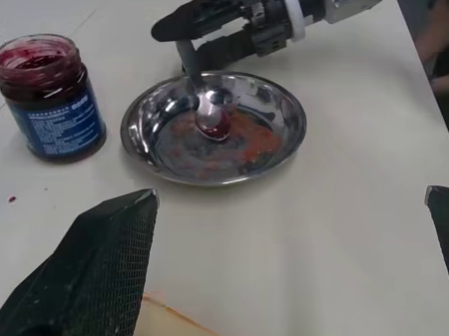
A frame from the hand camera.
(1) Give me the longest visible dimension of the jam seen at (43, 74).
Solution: around 0.091 m
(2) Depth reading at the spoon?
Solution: around 0.320 m
